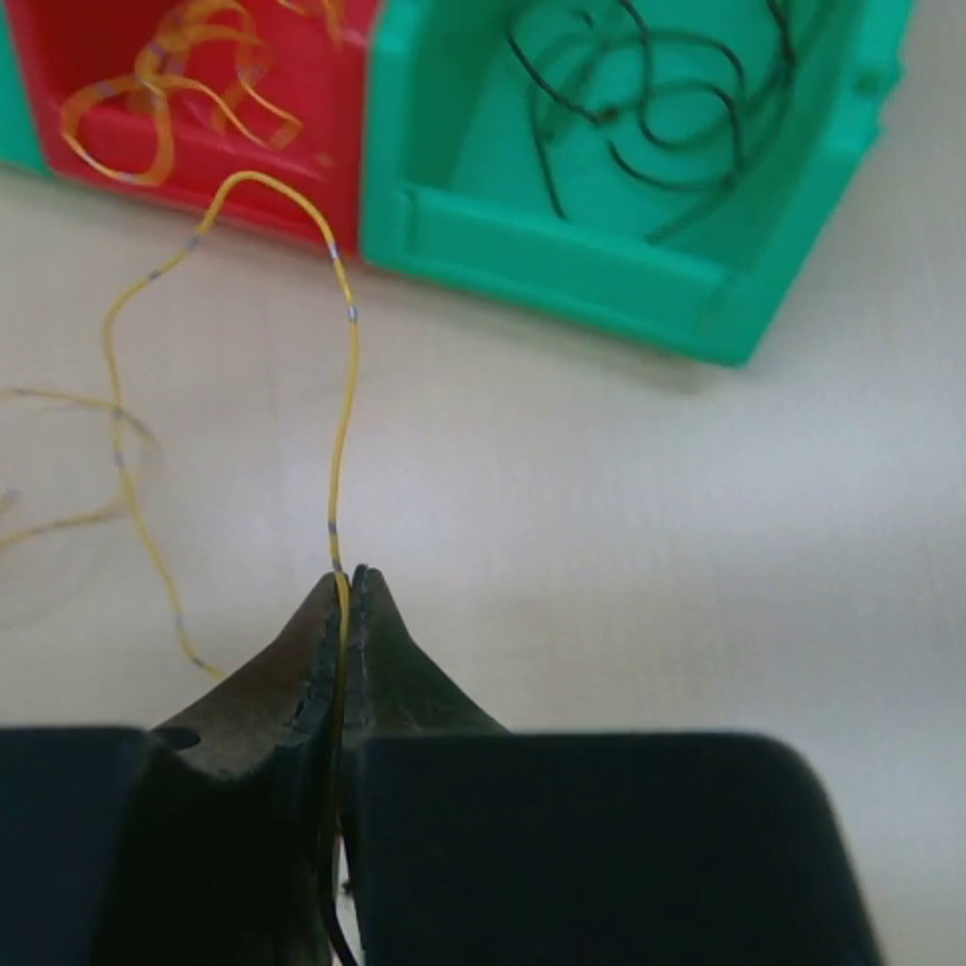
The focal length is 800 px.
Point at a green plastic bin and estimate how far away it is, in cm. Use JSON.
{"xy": [459, 210], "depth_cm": 22.8}
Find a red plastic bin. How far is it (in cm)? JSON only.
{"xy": [75, 41], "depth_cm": 25.4}
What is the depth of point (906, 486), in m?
0.24
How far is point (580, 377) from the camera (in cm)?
26.2
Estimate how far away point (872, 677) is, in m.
0.24
